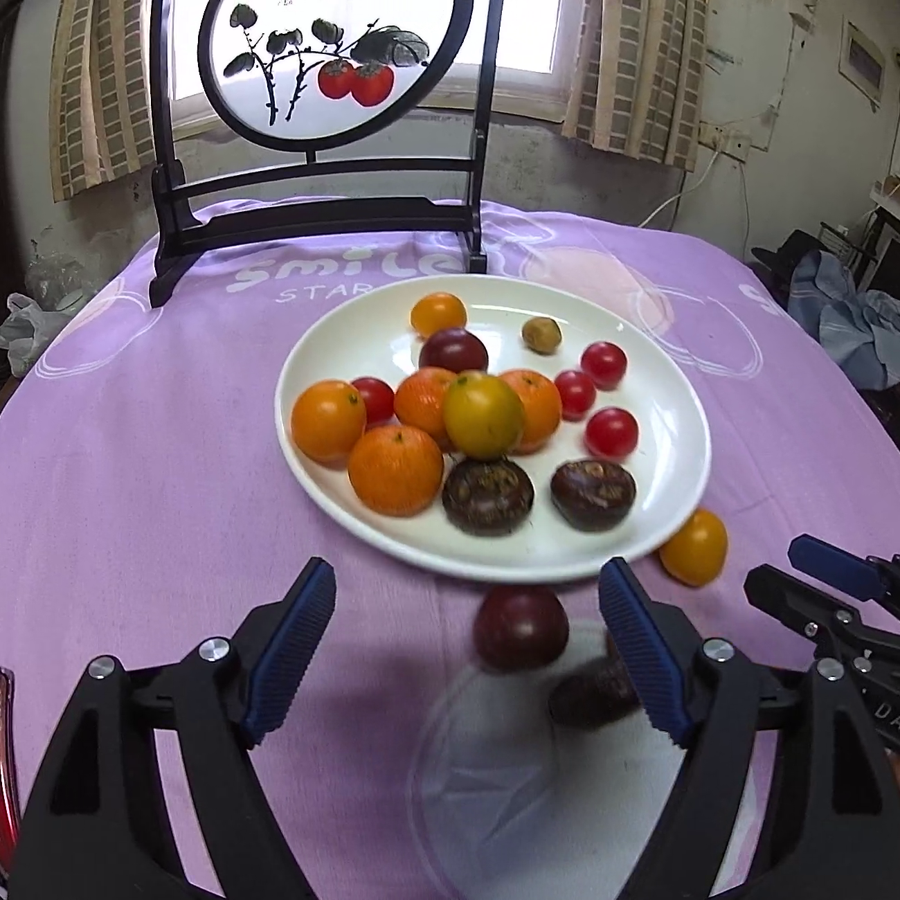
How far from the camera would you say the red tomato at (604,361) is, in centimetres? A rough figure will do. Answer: The depth is 27 cm.
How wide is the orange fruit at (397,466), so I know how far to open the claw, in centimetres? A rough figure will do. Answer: About 4 cm across.
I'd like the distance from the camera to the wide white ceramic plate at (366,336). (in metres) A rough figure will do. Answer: The wide white ceramic plate at (366,336) sits about 0.28 m away.
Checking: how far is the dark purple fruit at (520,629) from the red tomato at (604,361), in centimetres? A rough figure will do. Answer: 19 cm or so.
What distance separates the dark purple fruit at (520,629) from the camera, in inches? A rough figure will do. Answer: Its depth is about 6 in.
